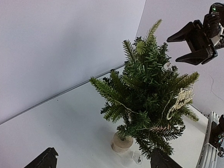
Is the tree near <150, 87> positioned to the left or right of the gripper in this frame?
The answer is right.
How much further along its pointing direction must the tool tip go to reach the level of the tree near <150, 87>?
15.4 centimeters.
